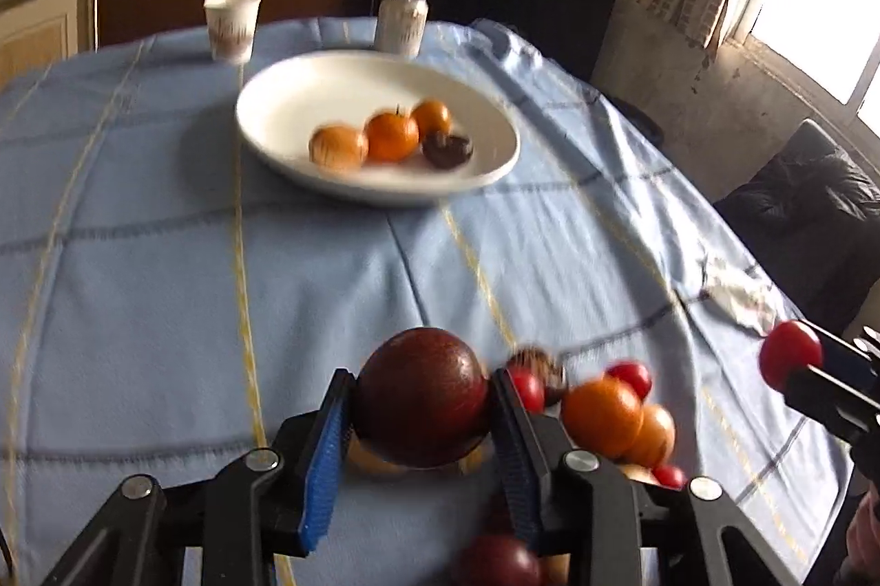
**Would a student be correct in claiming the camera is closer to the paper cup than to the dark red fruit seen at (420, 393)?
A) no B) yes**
A)

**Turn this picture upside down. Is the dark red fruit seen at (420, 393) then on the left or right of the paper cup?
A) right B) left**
B)

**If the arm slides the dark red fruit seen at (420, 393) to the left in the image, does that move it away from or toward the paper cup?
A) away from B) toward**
B)

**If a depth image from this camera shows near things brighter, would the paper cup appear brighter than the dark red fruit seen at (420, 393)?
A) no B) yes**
A)

